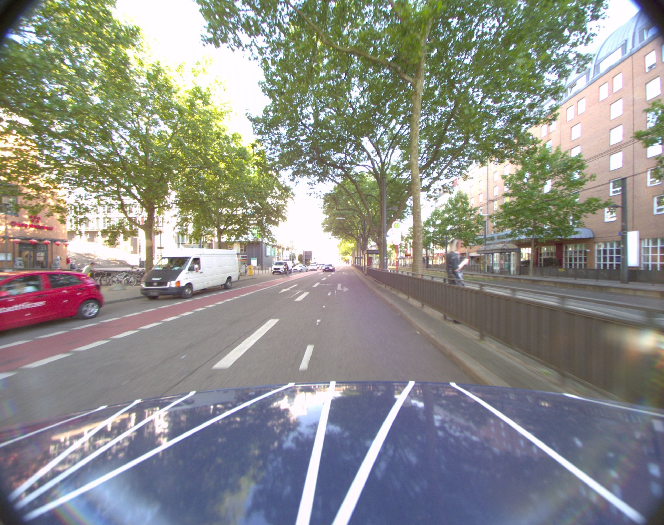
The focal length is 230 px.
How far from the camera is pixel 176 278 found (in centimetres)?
1047

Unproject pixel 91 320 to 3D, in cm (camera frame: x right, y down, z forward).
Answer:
(-724, 165, 698)

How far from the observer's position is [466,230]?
109 feet

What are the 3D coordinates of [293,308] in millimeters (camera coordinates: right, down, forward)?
(-1470, 1597, 8560)

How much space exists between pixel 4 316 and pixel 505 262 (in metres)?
29.6

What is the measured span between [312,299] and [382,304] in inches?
131

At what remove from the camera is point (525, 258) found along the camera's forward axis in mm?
37585

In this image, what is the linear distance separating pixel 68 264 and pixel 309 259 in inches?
2185

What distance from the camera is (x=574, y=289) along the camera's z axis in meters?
13.5

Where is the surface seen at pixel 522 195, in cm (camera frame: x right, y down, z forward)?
(1566, -571, 1928)

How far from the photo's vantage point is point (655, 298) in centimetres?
1011

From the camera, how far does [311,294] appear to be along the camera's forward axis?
12.2m

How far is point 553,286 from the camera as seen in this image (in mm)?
15025

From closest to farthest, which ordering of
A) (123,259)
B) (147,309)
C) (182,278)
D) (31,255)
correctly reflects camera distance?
(147,309) → (182,278) → (31,255) → (123,259)

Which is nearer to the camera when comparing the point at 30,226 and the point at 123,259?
the point at 30,226

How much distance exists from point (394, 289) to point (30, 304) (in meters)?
10.9

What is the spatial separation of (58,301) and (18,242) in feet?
104

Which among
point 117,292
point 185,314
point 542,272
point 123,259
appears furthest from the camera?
point 123,259

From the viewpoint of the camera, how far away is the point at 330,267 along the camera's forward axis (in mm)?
40383

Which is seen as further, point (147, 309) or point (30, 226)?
point (30, 226)

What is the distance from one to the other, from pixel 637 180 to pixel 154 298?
136 ft

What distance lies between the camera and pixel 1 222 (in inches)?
956

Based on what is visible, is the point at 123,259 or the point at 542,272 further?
the point at 123,259
